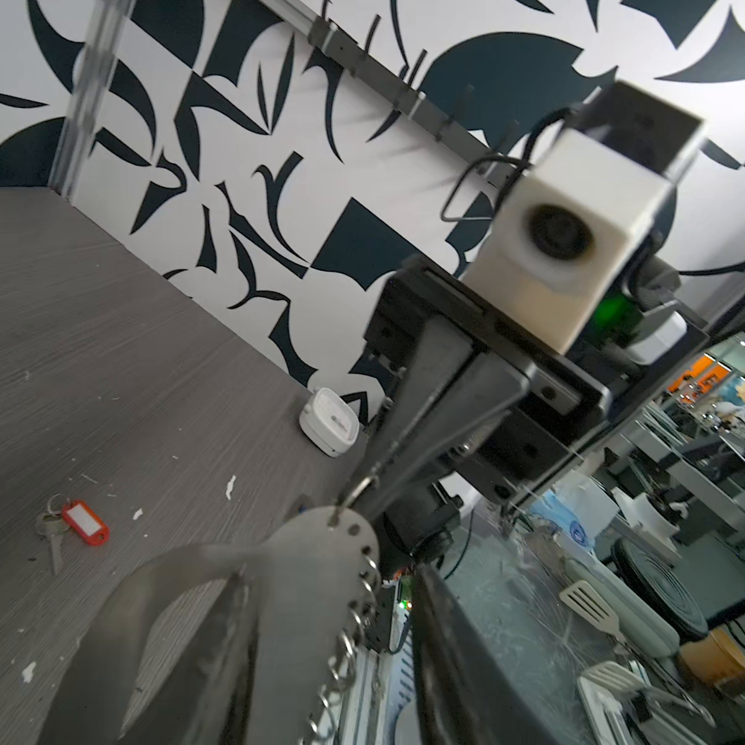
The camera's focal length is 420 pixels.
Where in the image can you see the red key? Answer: <85, 522>
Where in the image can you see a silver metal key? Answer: <53, 539>
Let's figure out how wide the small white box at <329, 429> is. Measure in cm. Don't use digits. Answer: ten centimetres
